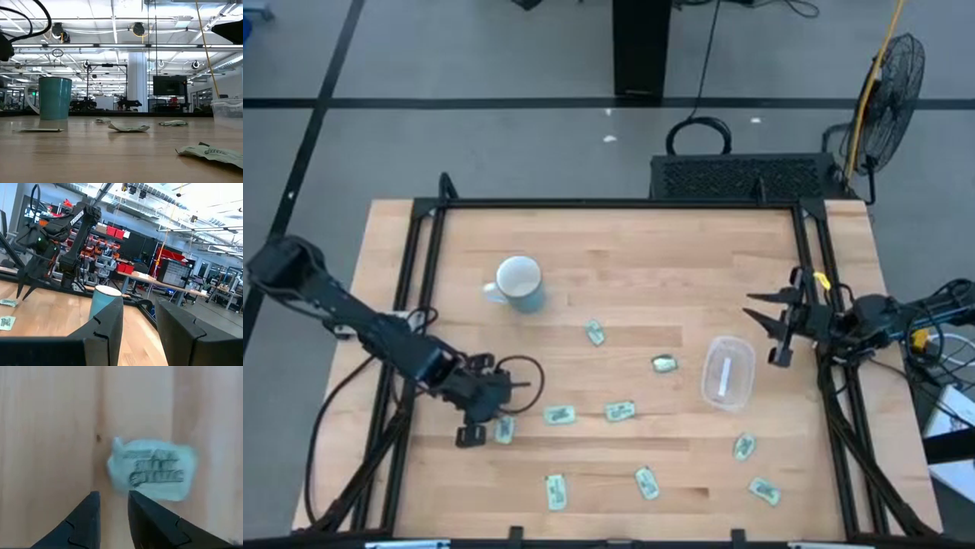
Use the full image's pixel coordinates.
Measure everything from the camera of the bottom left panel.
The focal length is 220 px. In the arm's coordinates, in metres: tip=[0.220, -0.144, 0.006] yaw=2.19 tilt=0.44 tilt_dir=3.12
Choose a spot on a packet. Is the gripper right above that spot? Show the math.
Packet: pixel (152, 469)
Where the gripper would land: (104, 494)
Offset right in the image ≈ 0.027 m
Offset up in the image ≈ 0.014 m
Image right, in the arm's axes = (cos(yaw), sin(yaw)) = (cos(2.19), sin(2.19)) = (-0.580, 0.814)
Image up, in the arm's axes = (-sin(yaw), cos(yaw)) = (-0.814, -0.580)
Move = offset right × image right + offset up × image up = 0.027 × (-0.580, 0.814) + 0.014 × (-0.814, -0.580) = (-0.027, 0.014) m
Goal = tip + move = (0.220, -0.144) + (-0.027, 0.014) = (0.193, -0.130) m
Distance to move = √((-0.027)² + 0.014²) = 0.030 m
Lined up (within 0.02 m)? 0.030 ≥ 0.02, so no
